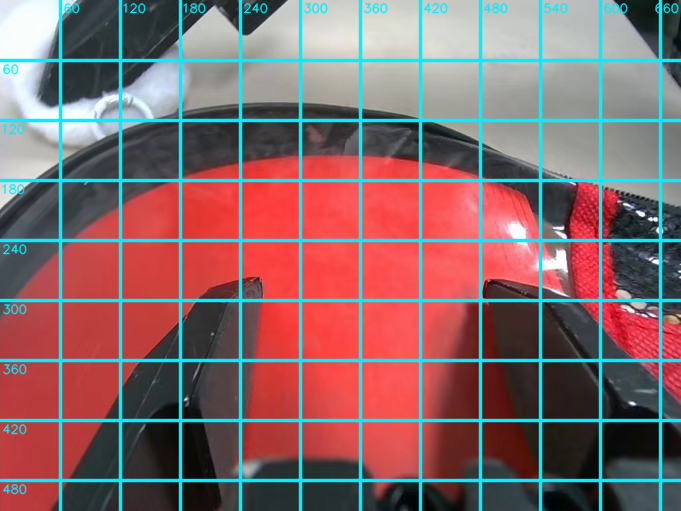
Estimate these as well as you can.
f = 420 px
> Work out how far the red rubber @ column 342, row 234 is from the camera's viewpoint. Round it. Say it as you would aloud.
thirteen centimetres
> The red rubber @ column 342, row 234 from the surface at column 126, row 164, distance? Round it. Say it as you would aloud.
seven centimetres
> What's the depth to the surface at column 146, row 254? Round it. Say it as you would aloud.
twelve centimetres
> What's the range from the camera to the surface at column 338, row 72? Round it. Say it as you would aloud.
twenty-one centimetres
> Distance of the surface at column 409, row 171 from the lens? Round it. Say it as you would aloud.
fourteen centimetres
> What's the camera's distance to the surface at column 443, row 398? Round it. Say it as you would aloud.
ten centimetres
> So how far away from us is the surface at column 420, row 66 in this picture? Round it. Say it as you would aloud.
twenty-two centimetres
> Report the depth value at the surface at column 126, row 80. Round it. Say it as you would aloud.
fifteen centimetres
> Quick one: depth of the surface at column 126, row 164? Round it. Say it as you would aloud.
thirteen centimetres
